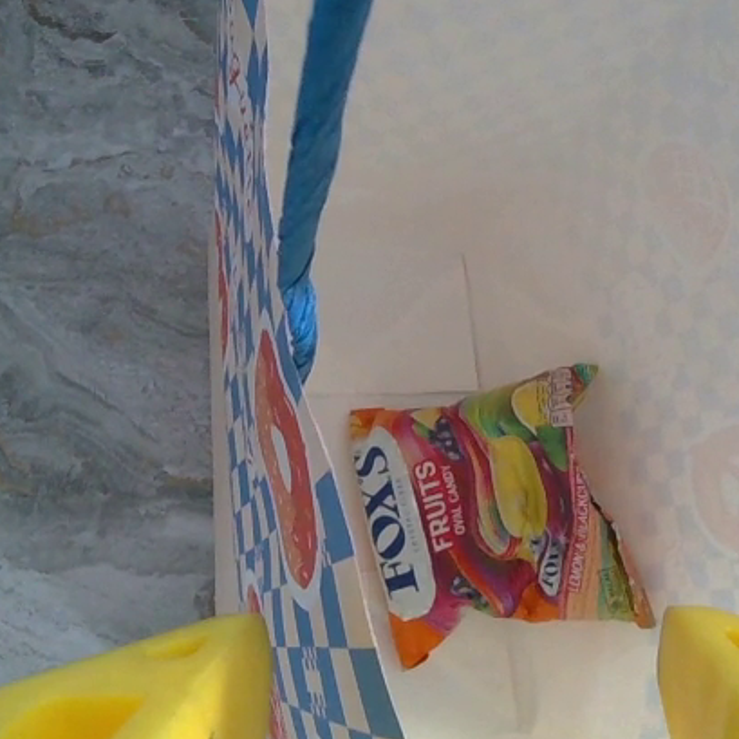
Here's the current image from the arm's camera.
(1) Suppose two grippers wait at opposite side edges of the image. Which one, left or right, has the shorter reach to the snack packet @ (485, 515)?
Solution: right
(2) Suppose I mirror this picture across its vertical axis. Would the paper bag @ (669, 167) then appear on the right or left?
Solution: left
